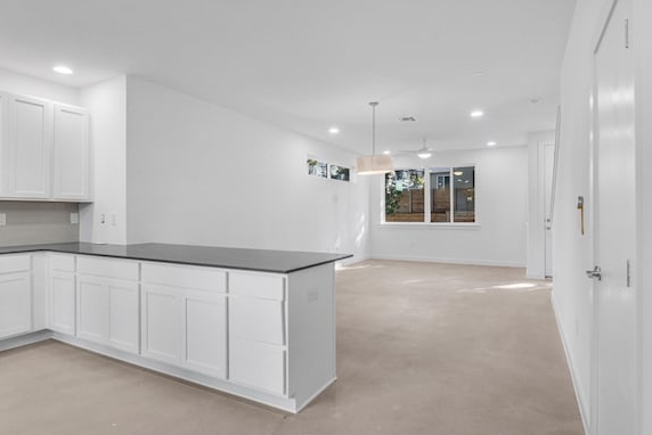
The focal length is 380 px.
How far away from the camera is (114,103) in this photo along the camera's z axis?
159 inches

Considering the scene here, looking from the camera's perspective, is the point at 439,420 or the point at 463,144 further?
the point at 463,144

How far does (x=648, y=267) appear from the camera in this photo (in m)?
1.06

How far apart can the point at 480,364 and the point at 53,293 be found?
4.00 metres

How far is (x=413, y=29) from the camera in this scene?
302 cm

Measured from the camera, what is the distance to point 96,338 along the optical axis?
335 centimetres

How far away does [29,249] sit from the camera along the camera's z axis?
3637 millimetres

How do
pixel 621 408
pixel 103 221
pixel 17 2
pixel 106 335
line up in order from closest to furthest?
pixel 621 408 → pixel 17 2 → pixel 106 335 → pixel 103 221

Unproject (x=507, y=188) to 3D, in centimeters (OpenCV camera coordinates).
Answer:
(415, -67, 862)

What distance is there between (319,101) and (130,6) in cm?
266

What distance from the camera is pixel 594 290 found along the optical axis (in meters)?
1.94

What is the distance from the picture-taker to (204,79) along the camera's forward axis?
4126 millimetres

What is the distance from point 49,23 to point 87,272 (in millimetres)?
2070

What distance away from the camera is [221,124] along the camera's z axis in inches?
203

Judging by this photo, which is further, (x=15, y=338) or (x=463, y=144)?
(x=463, y=144)

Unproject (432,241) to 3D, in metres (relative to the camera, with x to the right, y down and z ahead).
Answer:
(2.65, 0.60, 9.42)

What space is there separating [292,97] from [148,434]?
3859mm

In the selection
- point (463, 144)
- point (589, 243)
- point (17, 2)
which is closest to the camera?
point (589, 243)

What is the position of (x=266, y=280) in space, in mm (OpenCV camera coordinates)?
(-381, 401, 2420)

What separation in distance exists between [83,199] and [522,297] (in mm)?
5880

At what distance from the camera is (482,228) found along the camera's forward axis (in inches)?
350

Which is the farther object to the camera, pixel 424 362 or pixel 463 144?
pixel 463 144

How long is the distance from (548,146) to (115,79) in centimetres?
690
